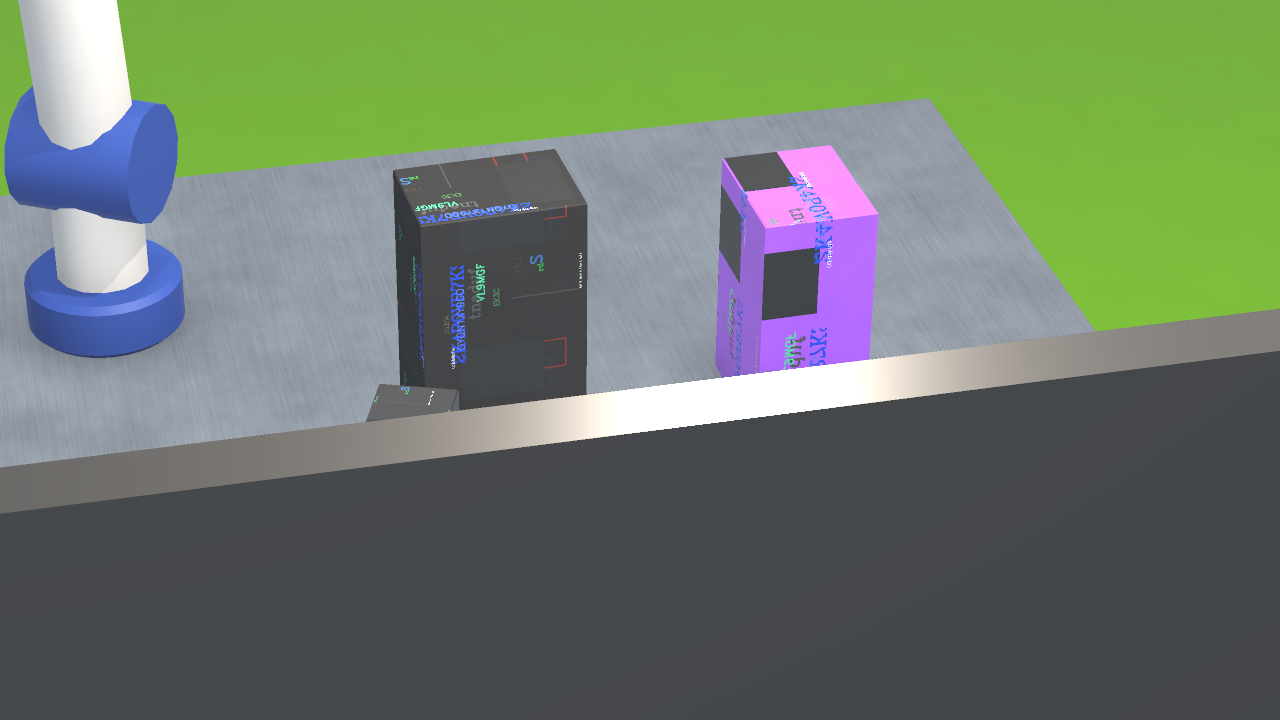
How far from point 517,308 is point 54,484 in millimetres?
888

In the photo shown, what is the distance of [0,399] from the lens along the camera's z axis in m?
1.74

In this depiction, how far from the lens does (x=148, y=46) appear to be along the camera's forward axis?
3.52 metres

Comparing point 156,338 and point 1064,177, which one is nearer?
point 156,338

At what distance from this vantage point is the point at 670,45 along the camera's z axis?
3538mm

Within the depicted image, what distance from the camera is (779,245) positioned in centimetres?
164.8

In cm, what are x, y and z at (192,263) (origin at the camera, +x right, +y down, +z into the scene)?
(-27.6, -5.9, 187.1)

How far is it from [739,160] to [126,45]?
6.379 ft

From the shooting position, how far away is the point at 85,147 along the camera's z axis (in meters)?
1.72

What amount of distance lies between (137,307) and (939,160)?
55.1 centimetres

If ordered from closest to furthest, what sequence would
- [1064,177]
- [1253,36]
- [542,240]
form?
[542,240], [1064,177], [1253,36]

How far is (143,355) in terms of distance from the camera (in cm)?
178.1

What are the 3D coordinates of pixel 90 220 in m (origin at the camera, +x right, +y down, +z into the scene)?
(-0.316, -0.080, 1.746)

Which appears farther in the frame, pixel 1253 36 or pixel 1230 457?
pixel 1253 36

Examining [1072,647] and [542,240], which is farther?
[542,240]

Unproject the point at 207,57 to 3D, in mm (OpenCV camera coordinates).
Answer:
(-498, -348, 3495)

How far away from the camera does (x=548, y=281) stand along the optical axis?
1624 millimetres

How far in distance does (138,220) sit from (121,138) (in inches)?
2.02

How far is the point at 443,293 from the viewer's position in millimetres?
1608

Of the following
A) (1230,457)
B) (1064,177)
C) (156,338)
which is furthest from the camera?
(1064,177)

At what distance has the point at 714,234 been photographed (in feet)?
6.27

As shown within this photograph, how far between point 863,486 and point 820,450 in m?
0.02

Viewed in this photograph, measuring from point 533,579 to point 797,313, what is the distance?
90.3 cm
